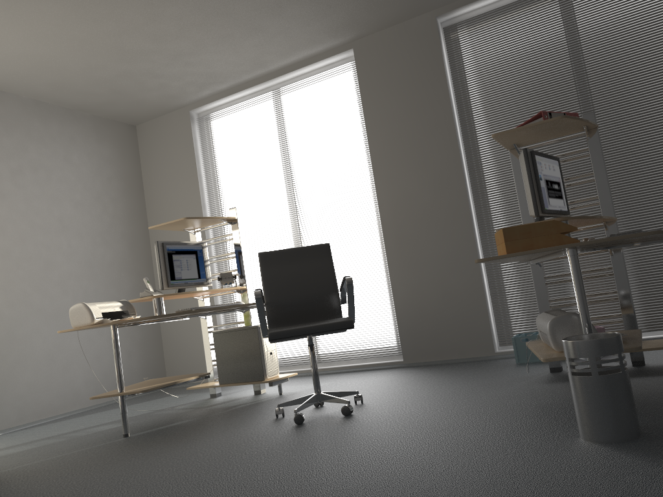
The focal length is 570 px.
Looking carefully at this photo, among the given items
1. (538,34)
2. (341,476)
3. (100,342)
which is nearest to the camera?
(341,476)

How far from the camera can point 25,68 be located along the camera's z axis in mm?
4869

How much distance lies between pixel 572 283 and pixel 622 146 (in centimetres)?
109

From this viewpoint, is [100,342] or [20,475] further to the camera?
[100,342]

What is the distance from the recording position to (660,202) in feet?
13.7

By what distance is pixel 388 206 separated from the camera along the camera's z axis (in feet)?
16.7

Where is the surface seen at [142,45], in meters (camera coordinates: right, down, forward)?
(-1.58, -1.69, 4.78)

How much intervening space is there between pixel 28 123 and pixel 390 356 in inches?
157

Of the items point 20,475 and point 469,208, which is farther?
point 469,208

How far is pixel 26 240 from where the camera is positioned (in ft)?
16.9

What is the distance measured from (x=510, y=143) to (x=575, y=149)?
1.14m

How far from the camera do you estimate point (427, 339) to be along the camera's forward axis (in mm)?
4914

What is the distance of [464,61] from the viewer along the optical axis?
4.86m

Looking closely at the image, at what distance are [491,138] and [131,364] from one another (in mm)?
4160

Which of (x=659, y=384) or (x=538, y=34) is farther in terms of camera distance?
(x=538, y=34)

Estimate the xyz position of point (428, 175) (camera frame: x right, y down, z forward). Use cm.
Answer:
(84, -63, 493)

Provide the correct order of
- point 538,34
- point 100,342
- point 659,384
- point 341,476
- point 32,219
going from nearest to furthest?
point 341,476 < point 659,384 < point 538,34 < point 32,219 < point 100,342

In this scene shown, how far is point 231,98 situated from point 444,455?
477 cm

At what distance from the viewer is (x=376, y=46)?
17.0 ft

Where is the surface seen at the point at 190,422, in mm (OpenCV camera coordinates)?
(-940, 1160, 3816)

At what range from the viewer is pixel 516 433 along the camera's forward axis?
234 centimetres

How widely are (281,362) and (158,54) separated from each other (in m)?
3.07

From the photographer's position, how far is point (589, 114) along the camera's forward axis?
355cm
